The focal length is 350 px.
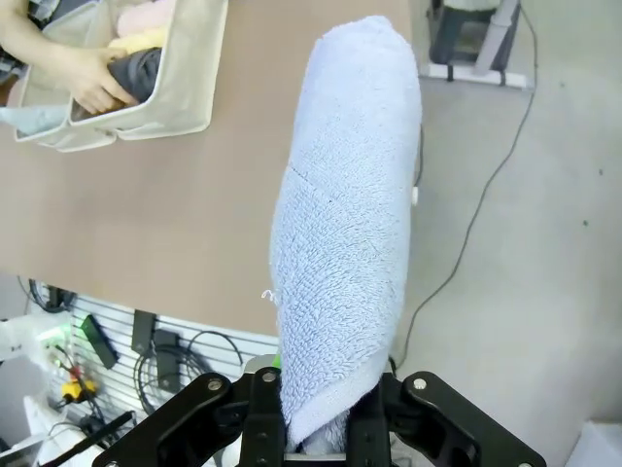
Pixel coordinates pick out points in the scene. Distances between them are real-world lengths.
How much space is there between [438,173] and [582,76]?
0.894 metres

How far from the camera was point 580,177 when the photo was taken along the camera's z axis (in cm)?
116.1

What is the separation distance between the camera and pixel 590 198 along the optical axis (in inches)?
45.33

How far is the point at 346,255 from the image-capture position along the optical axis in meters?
0.113

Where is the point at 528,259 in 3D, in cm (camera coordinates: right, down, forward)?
(87.2, 6.5, 123.6)

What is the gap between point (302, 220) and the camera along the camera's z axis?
4.82 inches

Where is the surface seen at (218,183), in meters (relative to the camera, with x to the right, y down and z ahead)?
(-0.151, -0.097, 0.555)

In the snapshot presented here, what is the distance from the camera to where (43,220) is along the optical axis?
2.247 ft

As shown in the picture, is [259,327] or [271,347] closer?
[259,327]

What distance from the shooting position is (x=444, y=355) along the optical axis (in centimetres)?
132.7

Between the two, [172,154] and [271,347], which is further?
[271,347]

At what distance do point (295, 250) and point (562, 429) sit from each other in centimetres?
180.3

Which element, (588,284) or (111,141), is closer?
(111,141)

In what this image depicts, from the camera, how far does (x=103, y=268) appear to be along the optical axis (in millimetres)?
628

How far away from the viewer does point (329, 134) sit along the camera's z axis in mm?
136

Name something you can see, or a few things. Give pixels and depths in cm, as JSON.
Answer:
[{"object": "pink towel", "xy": [146, 17], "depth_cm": 50.4}, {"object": "lavender-blue cone towel", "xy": [345, 244], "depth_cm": 11.5}]

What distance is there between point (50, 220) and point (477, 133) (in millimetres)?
1476

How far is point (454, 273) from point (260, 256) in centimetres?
101.1
